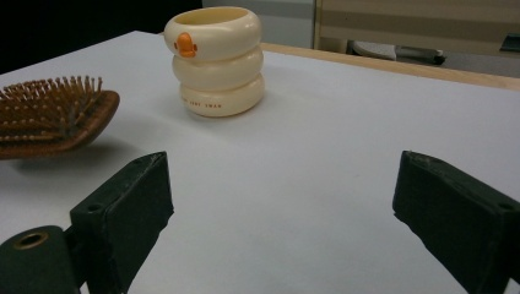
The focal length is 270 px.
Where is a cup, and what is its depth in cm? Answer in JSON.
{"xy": [215, 60], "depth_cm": 26.1}
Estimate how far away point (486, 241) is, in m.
0.065
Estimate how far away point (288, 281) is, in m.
0.158
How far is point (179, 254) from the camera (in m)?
0.176
